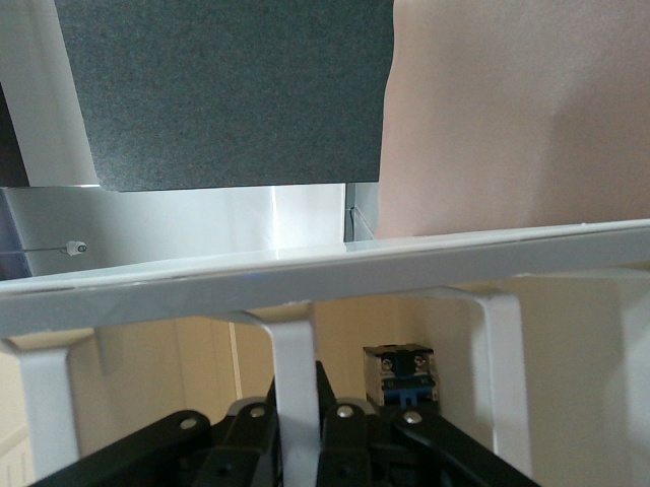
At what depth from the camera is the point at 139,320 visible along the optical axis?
4.11 inches

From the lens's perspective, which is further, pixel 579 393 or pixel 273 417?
pixel 579 393

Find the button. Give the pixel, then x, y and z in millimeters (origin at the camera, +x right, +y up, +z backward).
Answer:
(400, 373), at (36, -62, -194)

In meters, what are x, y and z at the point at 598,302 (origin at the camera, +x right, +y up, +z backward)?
(0.114, -0.023, -0.164)

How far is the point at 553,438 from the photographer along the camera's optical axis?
0.635 feet

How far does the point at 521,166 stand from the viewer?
257mm

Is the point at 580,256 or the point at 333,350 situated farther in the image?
the point at 333,350

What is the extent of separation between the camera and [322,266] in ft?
0.35

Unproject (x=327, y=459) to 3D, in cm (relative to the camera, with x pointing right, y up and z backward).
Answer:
(0.0, -4.9, -9.0)

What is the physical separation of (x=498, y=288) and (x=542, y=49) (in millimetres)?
184

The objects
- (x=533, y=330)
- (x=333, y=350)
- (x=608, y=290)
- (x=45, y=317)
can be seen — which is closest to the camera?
(x=45, y=317)

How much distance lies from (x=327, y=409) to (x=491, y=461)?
0.159 ft

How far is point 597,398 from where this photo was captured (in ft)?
0.56

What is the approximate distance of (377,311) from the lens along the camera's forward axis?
22.8cm

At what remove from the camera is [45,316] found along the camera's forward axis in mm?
101

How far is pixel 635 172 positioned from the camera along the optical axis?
6.98 inches

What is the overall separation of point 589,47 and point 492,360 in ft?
0.58

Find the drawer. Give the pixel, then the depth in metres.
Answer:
(325,276), 0.108 metres

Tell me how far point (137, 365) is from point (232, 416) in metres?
0.06
